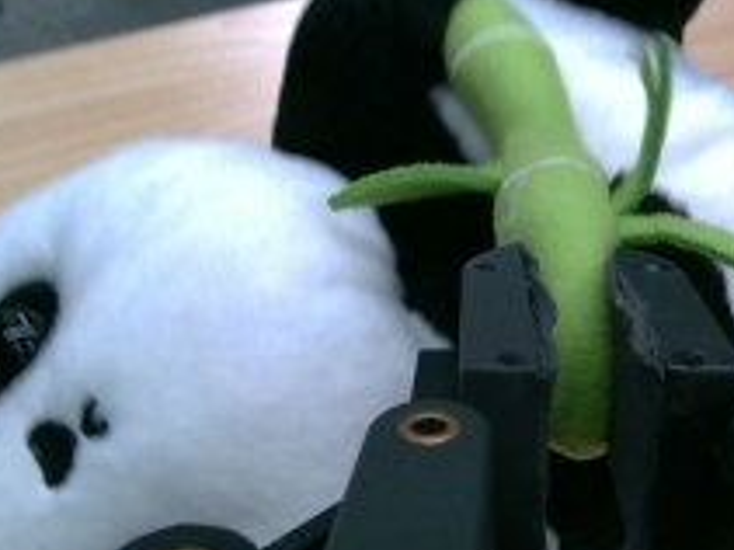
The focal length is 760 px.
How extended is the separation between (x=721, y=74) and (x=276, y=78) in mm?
182

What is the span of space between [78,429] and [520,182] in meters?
0.068

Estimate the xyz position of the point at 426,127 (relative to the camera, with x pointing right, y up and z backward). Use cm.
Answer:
(1.2, 2.9, -15.2)

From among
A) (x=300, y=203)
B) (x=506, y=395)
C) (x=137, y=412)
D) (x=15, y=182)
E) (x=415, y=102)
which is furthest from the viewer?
(x=15, y=182)

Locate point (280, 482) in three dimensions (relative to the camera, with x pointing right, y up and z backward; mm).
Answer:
(-11, -26, -99)

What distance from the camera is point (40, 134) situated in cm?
29.4

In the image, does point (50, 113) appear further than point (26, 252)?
Yes

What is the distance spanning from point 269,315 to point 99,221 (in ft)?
0.126

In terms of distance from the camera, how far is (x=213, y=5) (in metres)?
1.379

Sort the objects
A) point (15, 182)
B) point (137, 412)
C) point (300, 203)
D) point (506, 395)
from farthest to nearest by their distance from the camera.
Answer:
point (15, 182) → point (300, 203) → point (137, 412) → point (506, 395)

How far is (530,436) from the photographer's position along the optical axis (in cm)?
7.4

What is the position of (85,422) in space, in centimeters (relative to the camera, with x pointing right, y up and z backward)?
(-3.6, -1.9, -10.4)

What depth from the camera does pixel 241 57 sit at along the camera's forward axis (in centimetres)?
31.3

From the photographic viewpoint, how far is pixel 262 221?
0.116 metres

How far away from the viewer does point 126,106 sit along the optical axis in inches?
11.81

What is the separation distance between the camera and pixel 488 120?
0.137 m

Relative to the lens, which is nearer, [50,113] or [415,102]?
[415,102]

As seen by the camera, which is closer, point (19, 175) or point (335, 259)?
point (335, 259)

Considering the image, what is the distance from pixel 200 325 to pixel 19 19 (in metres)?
1.435

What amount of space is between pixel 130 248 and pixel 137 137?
0.184 meters

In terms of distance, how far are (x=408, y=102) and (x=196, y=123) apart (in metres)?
0.159

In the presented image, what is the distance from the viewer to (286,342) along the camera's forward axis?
10.3 centimetres

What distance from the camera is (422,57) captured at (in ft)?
0.486
